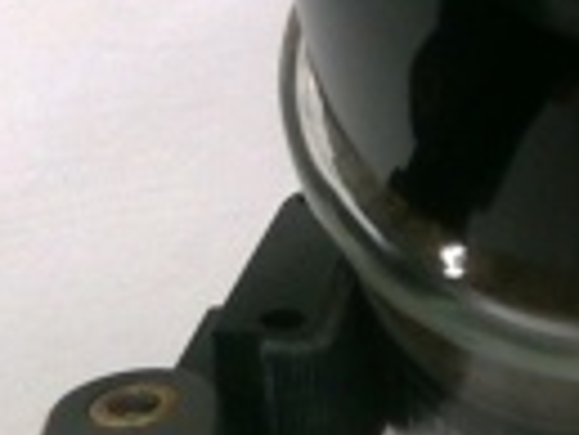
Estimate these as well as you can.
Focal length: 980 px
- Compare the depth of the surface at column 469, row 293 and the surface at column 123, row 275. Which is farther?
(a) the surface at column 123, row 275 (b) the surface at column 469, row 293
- a
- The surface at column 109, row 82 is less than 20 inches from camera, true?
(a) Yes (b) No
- a
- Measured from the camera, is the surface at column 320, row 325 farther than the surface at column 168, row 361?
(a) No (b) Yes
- a
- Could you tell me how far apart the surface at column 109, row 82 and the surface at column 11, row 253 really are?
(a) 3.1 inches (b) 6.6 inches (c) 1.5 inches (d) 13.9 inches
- c
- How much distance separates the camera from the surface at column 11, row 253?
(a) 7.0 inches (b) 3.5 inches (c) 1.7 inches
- a
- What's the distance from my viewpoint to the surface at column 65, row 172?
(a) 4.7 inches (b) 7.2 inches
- b
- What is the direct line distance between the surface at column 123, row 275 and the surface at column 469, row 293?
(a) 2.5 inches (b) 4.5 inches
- b
